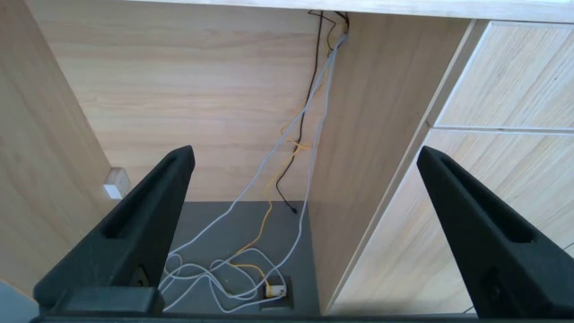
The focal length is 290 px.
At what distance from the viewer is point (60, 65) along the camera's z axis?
80.5cm

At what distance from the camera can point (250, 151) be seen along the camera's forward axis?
3.456 ft

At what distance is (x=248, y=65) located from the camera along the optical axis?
0.826 meters

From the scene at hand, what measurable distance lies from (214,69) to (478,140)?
0.671m

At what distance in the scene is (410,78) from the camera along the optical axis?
414 mm

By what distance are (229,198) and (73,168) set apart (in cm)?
54.4

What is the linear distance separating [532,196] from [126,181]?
112.6 centimetres

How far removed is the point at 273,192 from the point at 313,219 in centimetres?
20.3

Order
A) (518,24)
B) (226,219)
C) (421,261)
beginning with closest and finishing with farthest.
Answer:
1. (518,24)
2. (421,261)
3. (226,219)

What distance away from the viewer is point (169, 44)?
0.778 metres

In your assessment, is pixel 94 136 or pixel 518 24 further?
pixel 94 136

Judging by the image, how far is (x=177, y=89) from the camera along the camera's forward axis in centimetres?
87.0

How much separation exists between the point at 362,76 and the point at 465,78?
31.1 centimetres

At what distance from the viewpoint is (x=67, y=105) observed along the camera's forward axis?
0.837 meters

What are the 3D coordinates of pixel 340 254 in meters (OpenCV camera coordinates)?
(0.131, 0.208, 0.754)

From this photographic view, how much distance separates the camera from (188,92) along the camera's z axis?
87.9 centimetres

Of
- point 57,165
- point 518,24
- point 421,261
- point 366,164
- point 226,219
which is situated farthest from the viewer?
point 226,219

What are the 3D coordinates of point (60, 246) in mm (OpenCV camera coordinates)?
(-605, 201, 814)

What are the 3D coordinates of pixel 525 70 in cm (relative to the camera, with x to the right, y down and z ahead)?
(24.3, -10.3, 31.1)

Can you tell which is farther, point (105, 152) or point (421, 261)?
point (105, 152)

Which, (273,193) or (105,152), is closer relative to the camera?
(105,152)

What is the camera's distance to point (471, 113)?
348 mm

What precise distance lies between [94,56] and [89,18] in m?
0.100
